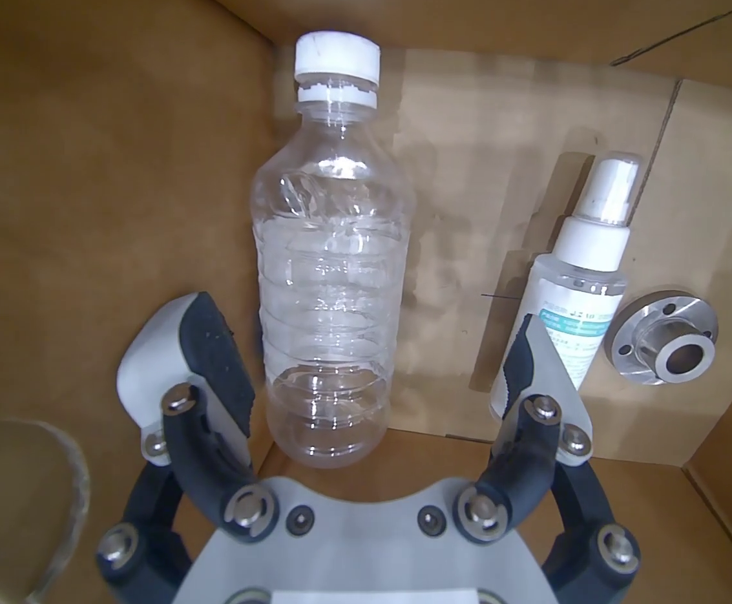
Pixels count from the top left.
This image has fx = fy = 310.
| the small white spray bottle at (585, 269) z distance from camera | 0.129 m. |
| camera-to-metal flange at (666, 345) distance | 0.144 m. |
| the point at (45, 316) distance to camera | 0.063 m. |
| the point at (234, 73) depth from viewpoint | 0.109 m. |
